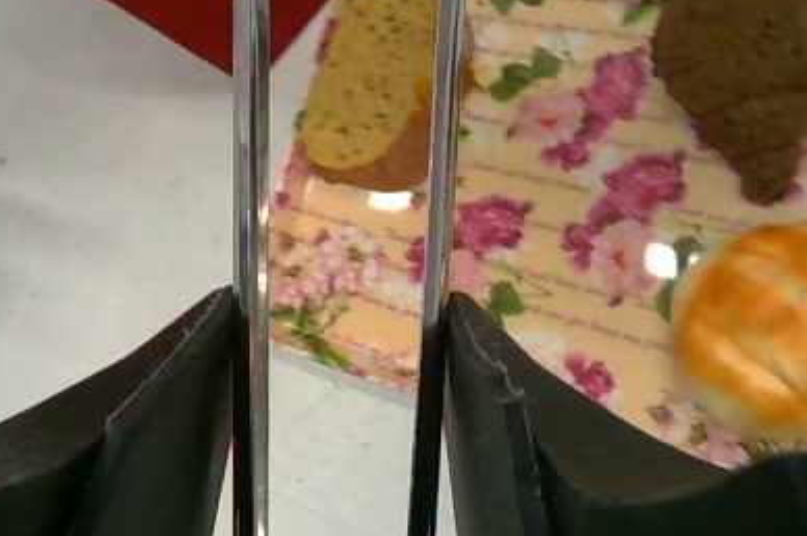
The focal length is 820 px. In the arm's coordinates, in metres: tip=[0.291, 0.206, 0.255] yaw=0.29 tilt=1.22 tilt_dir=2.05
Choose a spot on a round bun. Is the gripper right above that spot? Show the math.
Round bun: pixel (783, 314)
Going straight down, the gripper lands at: (607, 397)
Error right in the picture ≈ 0.073 m
Error up in the picture ≈ 0.023 m
Picture right, in the arm's axes = (cos(yaw), sin(yaw)) = (cos(0.29), sin(0.29)) = (0.958, 0.286)
Picture up, in the arm's axes = (-sin(yaw), cos(yaw)) = (-0.286, 0.958)
Move = error right * picture right + error up * picture up = 0.073 * (0.958, 0.286) + 0.023 * (-0.286, 0.958) = (0.063, 0.043) m
Target = tip + move = (0.291, 0.206) + (0.063, 0.043) = (0.354, 0.249) m
Distance to move = sqrt(0.063^2 + 0.043^2) = 0.076 m
Lined up (within 0.02 m)? 0.076 >= 0.02, so no
